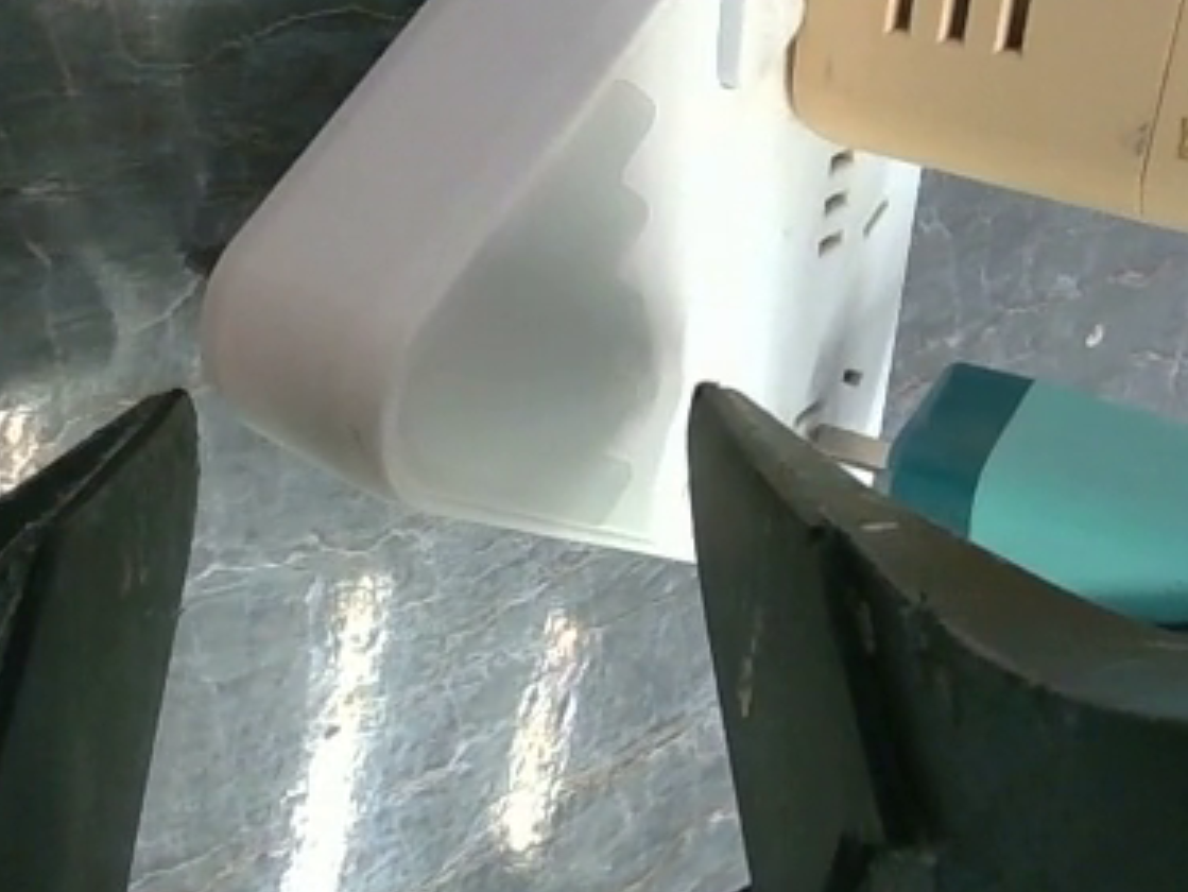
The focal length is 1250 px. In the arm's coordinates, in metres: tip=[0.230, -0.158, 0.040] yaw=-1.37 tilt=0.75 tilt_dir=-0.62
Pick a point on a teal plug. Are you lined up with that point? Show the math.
Teal plug: at (1090, 492)
Spot straight below the gripper: (440, 418)
Gap right in the image ≈ 0.069 m
Gap up in the image ≈ -0.013 m
Image right, in the arm's axes = (cos(yaw), sin(yaw)) = (cos(-1.37), sin(-1.37)) = (0.199, -0.980)
Image up, in the arm's axes = (-sin(yaw), cos(yaw)) = (0.980, 0.199)
Move = gap right × image right + gap up × image up = 0.069 × (0.199, -0.980) + (-0.013) × (0.980, 0.199) = (0.001, -0.070) m
Target = tip + move = (0.230, -0.158) + (0.001, -0.070) = (0.231, -0.228) m
Distance to move = √(0.001² + (-0.070)²) = 0.070 m
Lined up (within 0.02 m)? 0.070 ≥ 0.02, so no
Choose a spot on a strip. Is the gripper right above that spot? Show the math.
Strip: at (533, 294)
Spot straight below the gripper: (440, 418)
Gap right in the image ≈ 0.004 m
Gap up in the image ≈ 0.020 m
Image right, in the arm's axes = (cos(yaw), sin(yaw)) = (cos(-1.37), sin(-1.37)) = (0.199, -0.980)
Image up, in the arm's axes = (-sin(yaw), cos(yaw)) = (0.980, 0.199)
Move = gap right × image right + gap up × image up = 0.004 × (0.199, -0.980) + 0.020 × (0.980, 0.199) = (0.020, 0.000) m
Target = tip + move = (0.230, -0.158) + (0.020, 0.000) = (0.250, -0.158) m
Distance to move = √(0.020² + 0.000²) = 0.02000 m
Lined up (within 0.02 m)? 0.02000 ≥ 0.02, so no
